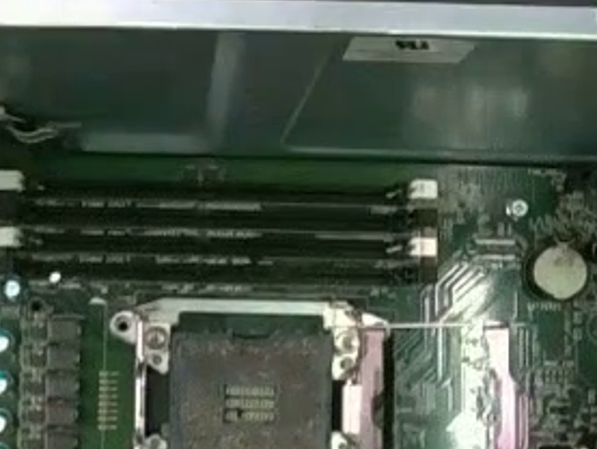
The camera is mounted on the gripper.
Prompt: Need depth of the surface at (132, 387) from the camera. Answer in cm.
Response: 30.5

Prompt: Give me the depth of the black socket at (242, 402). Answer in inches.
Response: 12.2

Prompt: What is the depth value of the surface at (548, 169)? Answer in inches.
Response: 13.5

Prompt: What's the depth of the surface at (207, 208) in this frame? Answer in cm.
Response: 31.9

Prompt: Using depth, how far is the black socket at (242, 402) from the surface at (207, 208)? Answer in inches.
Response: 2.9

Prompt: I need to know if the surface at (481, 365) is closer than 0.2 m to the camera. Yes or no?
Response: no

